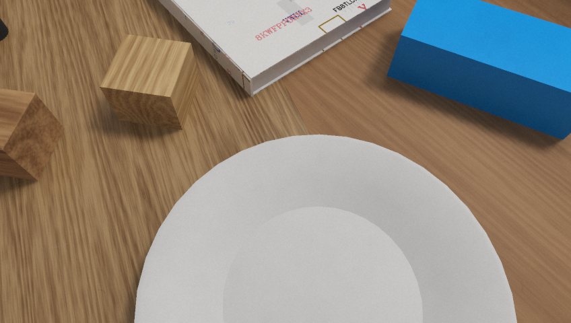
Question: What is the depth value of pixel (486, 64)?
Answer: That's 26.1 cm.

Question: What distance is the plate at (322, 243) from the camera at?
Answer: 23.9 cm, roughly.

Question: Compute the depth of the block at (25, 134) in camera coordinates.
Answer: The depth is 24.1 cm.

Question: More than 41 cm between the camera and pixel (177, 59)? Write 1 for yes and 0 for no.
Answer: 0

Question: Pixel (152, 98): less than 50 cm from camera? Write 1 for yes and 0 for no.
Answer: 1

